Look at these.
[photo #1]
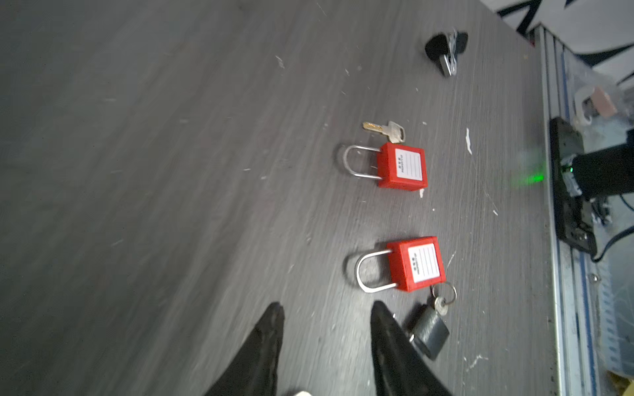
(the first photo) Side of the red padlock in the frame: right.
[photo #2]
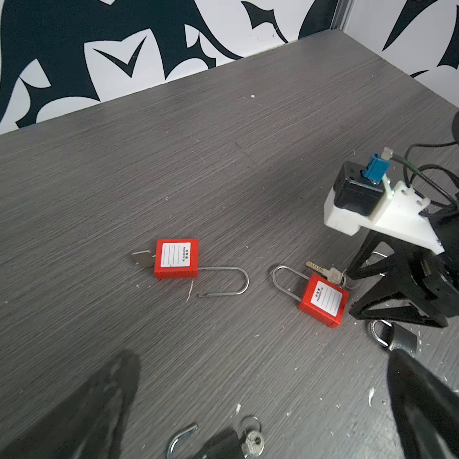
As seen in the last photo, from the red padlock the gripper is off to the left.
